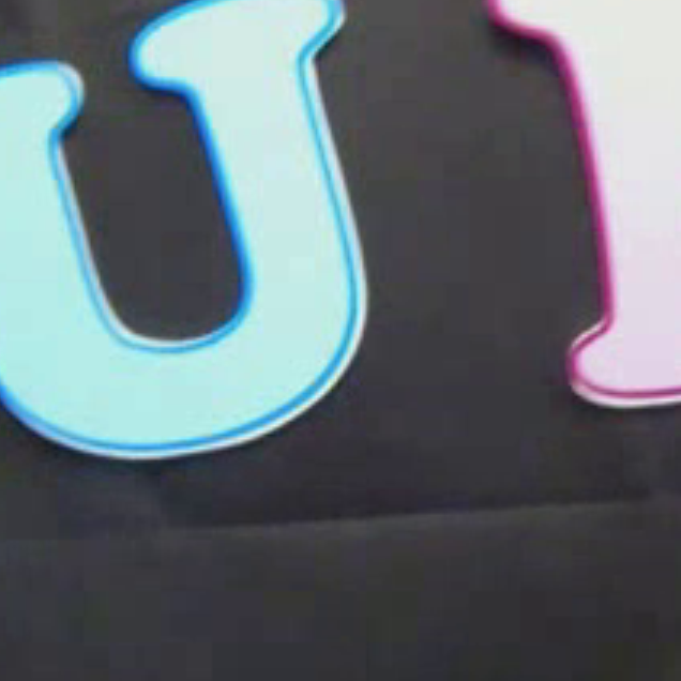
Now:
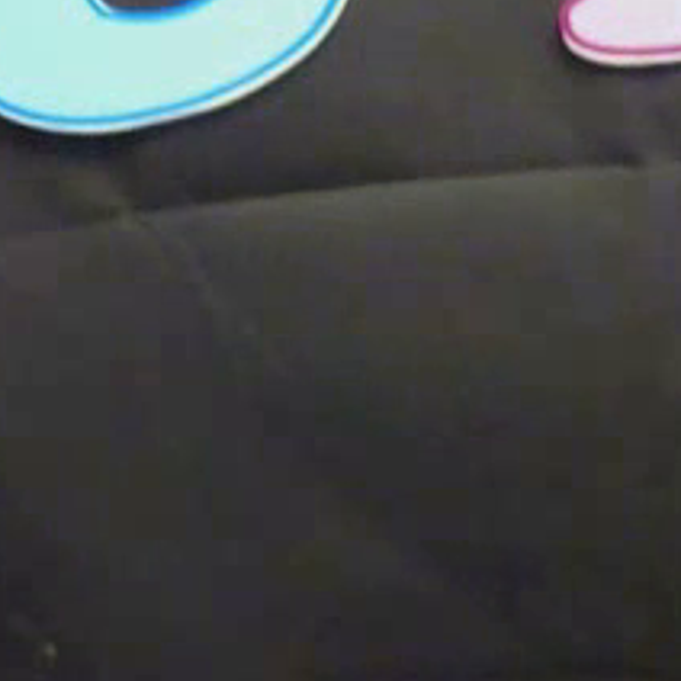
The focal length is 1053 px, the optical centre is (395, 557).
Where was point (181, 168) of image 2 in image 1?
[215, 490]
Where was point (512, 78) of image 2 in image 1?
[523, 414]
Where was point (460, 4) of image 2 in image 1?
[471, 329]
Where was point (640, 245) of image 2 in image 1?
[644, 571]
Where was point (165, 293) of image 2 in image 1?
[210, 597]
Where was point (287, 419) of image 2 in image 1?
out of view
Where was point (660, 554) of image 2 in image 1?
out of view
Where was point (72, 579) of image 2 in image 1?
out of view
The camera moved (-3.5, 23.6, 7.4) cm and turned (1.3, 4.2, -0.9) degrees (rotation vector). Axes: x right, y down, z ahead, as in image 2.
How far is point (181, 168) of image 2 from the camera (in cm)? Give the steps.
Same point in image 1: (215, 490)
Lens distortion: too large to triangulate
Depth ≈ 59.7 cm
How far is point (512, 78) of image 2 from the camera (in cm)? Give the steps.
Same point in image 1: (523, 414)
Lens distortion: too large to triangulate
Depth ≈ 54.9 cm
